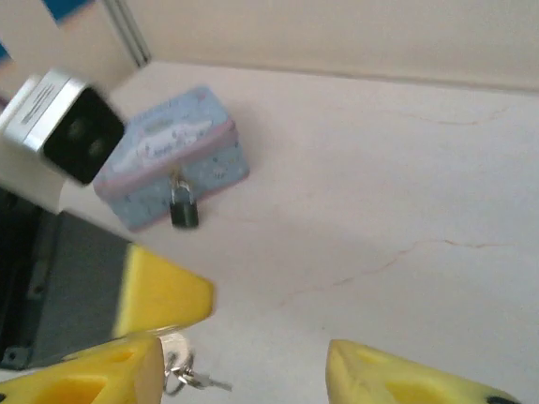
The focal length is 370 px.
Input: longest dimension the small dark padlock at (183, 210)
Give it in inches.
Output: 2.2in
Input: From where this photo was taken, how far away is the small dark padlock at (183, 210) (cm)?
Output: 42.9cm
